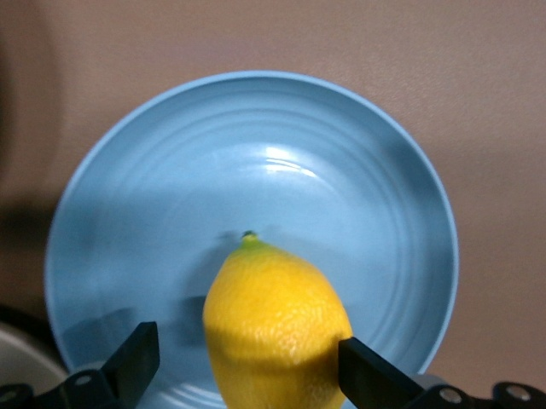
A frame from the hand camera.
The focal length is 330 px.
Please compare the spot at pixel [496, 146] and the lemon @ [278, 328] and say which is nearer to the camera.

the lemon @ [278, 328]

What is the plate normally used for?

Serving or holding food

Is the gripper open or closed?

Open

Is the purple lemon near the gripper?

The lemon is yellow, not purple, and yes, it's near the gripper

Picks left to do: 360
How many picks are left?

360 picks

